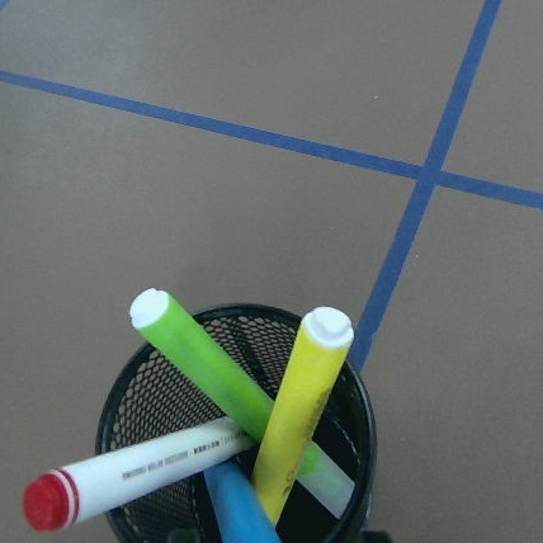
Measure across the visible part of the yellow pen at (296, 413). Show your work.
Physical size ≈ 1.3 cm
Edge pixels: (275, 406), (318, 421)
Size in pixels = √((318 - 275)² + (421 - 406)²) = 46 px
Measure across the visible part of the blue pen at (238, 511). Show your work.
Physical size ≈ 1.4 cm
Edge pixels: (218, 523), (258, 501)
Size in pixels = √((258 - 218)² + (523 - 501)²) = 46 px
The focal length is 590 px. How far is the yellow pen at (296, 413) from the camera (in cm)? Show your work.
Distance = focal length · physical size / size in pixels = 590 · 1.3 / 46 = 16.7 cm
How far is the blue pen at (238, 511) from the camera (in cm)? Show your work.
Distance = focal length · physical size / size in pixels = 590 · 1.4 / 46 = 18.0 cm
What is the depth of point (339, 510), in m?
0.229
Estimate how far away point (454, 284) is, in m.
0.293
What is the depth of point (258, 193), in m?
0.350
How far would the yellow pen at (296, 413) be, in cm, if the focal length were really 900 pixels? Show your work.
Distance = focal length · physical size / size in pixels = 900 · 1.3 / 46 = 25.4 cm
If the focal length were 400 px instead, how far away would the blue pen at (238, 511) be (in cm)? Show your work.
Distance = focal length · physical size / size in pixels = 400 · 1.4 / 46 = 12.2 cm
